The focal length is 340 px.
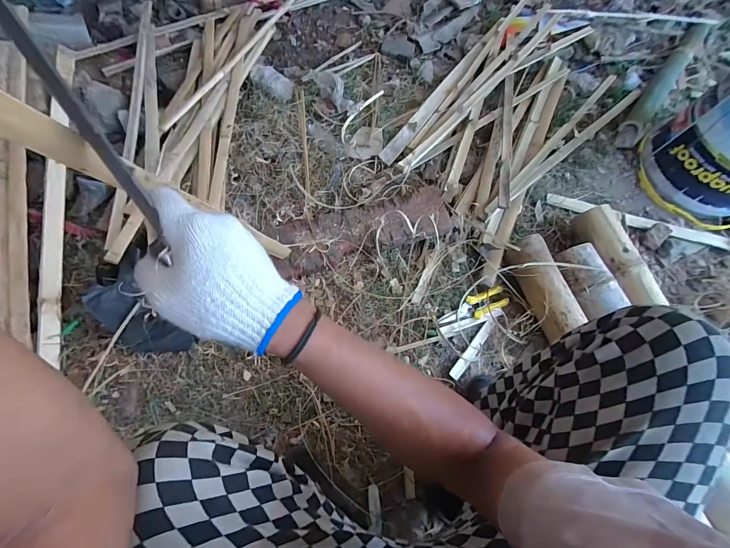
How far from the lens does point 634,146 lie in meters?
0.898

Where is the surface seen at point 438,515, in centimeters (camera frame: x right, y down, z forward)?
(13.4, 43.5, 61.6)

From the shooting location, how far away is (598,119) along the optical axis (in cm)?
94.0

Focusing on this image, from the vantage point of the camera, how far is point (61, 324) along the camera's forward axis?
64.0cm

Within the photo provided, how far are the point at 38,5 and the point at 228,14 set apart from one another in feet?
2.007

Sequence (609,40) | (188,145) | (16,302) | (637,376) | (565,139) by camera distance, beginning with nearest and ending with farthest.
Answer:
(637,376) < (16,302) < (188,145) < (565,139) < (609,40)

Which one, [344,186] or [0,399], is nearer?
[0,399]

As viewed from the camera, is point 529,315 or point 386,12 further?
point 386,12

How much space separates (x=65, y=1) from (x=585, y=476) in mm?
1720

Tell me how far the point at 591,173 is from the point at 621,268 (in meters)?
0.326

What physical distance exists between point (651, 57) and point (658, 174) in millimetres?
481

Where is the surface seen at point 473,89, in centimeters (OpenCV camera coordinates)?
(30.8, -51.9, 94.4)

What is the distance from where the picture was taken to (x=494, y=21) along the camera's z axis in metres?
1.097

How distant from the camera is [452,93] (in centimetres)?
92.8

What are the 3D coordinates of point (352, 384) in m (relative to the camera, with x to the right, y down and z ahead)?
(-0.010, 0.092, 0.284)

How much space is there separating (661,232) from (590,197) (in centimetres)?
18.2

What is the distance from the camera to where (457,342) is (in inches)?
28.59

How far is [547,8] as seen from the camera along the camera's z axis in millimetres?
1053

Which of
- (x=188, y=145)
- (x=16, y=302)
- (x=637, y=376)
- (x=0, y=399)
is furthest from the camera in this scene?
(x=188, y=145)

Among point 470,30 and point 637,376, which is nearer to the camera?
point 637,376

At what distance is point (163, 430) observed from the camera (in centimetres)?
31.5

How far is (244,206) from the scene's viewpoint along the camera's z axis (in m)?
0.792

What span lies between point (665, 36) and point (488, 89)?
2.224 ft
